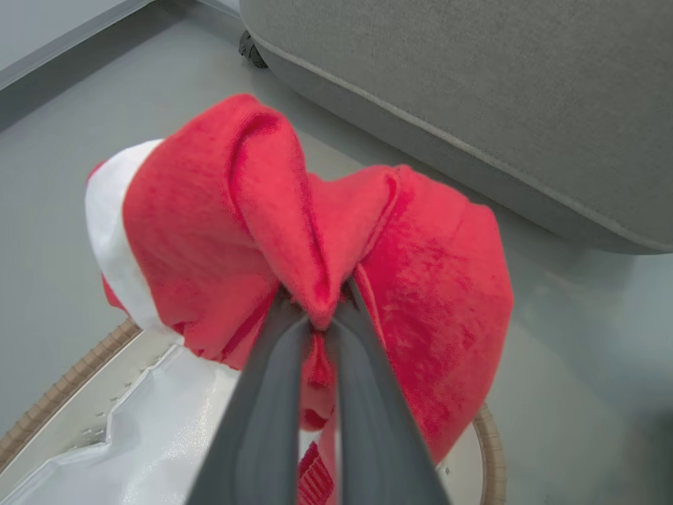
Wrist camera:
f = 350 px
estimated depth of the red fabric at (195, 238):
3.5 inches
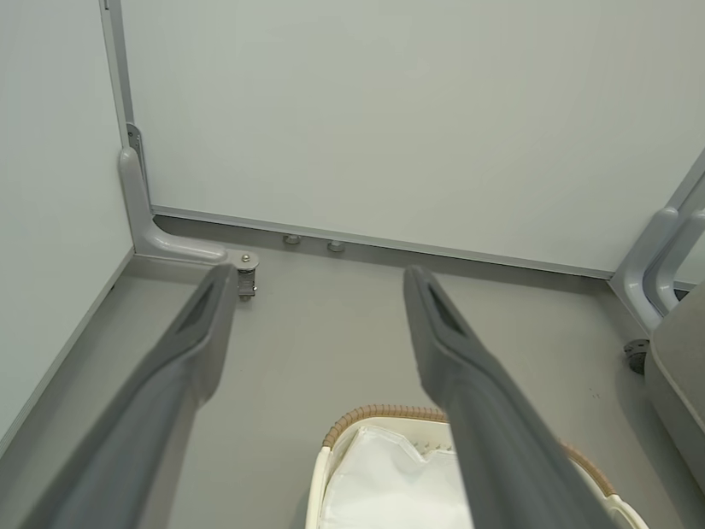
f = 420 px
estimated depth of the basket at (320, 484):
13.9 inches
